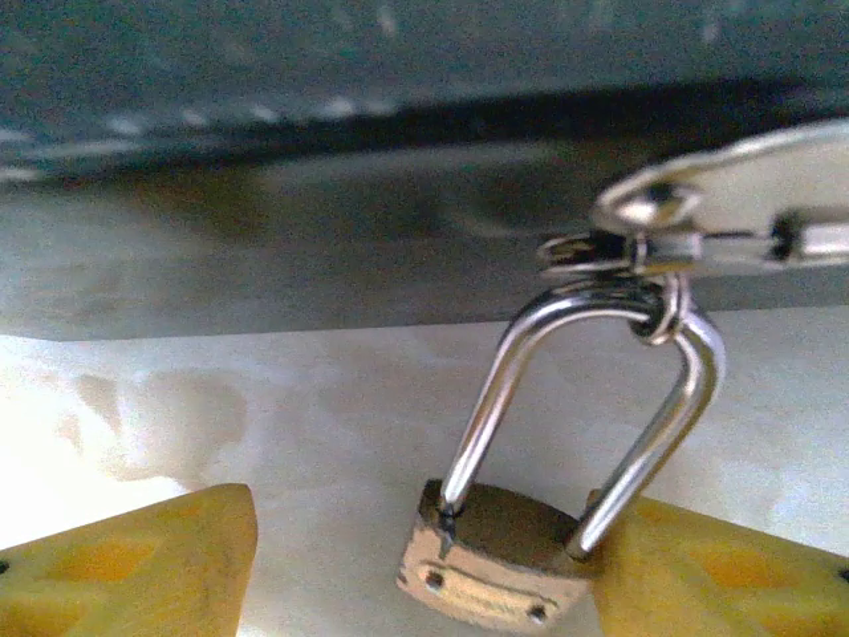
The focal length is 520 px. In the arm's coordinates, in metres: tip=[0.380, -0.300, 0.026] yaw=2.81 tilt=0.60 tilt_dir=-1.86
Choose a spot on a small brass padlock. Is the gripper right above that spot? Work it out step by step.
Small brass padlock: at (498, 551)
Where the gripper would land: (420, 513)
Error right in the picture ≈ 0.013 m
Error up in the picture ≈ -0.003 m
Picture right, in the arm's axes = (cos(yaw), sin(yaw)) = (cos(2.81), sin(2.81)) = (-0.946, 0.326)
Picture up, in the arm's axes = (-sin(yaw), cos(yaw)) = (-0.326, -0.946)
Move = error right × picture right + error up × picture up = 0.013 × (-0.946, 0.326) + (-0.003) × (-0.326, -0.946) = (-0.011, 0.007) m
Target = tip + move = (0.380, -0.300) + (-0.011, 0.007) = (0.369, -0.293) m
Length of the move = √((-0.011)² + 0.007²) = 0.013 m
Lined up (within 0.02 m)? 0.013 < 0.02, so yes
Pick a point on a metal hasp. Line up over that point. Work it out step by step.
Metal hasp: at (717, 212)
Where the gripper would land: (420, 513)
Error right in the picture ≈ 0.026 m
Error up in the picture ≈ 0.036 m
Picture right, in the arm's axes = (cos(yaw), sin(yaw)) = (cos(2.81), sin(2.81)) = (-0.946, 0.326)
Picture up, in the arm's axes = (-sin(yaw), cos(yaw)) = (-0.326, -0.946)
Move = error right × picture right + error up × picture up = 0.026 × (-0.946, 0.326) + 0.036 × (-0.326, -0.946) = (-0.036, -0.026) m
Target = tip + move = (0.380, -0.300) + (-0.036, -0.026) = (0.344, -0.326) m
Length of the move = √((-0.036)² + (-0.026)²) = 0.044 m
Already lined up (within 0.02 m)? 0.044 ≥ 0.02, so no
